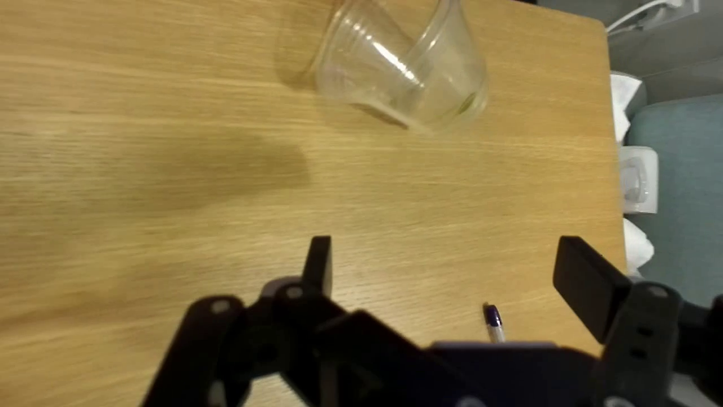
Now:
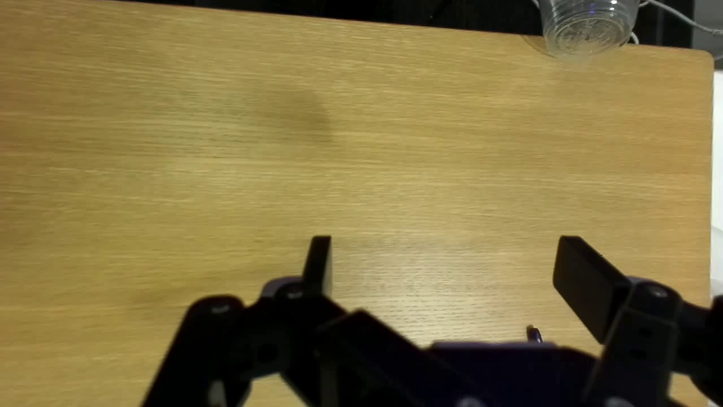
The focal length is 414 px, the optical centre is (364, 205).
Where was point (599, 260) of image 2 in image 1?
on the gripper
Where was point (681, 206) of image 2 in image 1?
[597, 167]
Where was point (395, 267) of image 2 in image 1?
[340, 252]
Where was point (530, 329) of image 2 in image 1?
[486, 307]
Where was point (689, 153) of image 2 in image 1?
[598, 116]
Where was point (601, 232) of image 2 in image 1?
[538, 196]
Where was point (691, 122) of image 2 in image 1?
[596, 87]
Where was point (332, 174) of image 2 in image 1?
[253, 137]
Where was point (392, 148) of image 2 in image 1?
[325, 106]
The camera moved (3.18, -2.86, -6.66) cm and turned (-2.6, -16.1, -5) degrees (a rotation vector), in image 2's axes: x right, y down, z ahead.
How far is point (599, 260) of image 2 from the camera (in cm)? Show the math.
Match in image 1: it moves with the camera, so can't triangulate
Depth by eye: about 13.4 cm
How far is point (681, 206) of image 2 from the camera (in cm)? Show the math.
Match in image 1: (597, 167)
Lens distortion: small
With the camera's turn undone = (597, 167) rotated by (2.6, 16.1, 5) degrees = (791, 168)
Shift in x = 791 - 681 = 110 px
Pixels from centre = 791 - 364 = 427 px
Depth = (focal length * move right - pixels from centre * move ahead) / shift = (414 * 3.18 - 427 * (-6.66)) / 110 = (1316.52 - (-2843.82)) / 110 = 4160.34 / 110 = 37.8 cm
